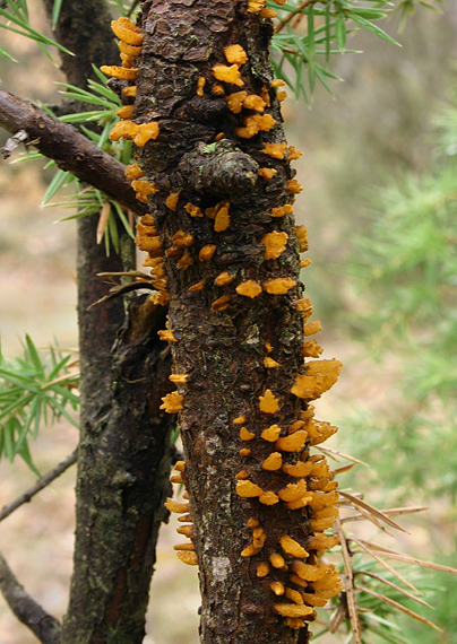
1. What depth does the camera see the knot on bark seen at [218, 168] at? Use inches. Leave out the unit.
6.0
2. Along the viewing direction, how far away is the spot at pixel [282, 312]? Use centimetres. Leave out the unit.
16.6
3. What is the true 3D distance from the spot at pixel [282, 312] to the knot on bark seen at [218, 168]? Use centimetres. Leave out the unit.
3.0
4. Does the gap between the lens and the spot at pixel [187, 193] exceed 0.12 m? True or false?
true
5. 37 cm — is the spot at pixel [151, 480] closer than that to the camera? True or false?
true
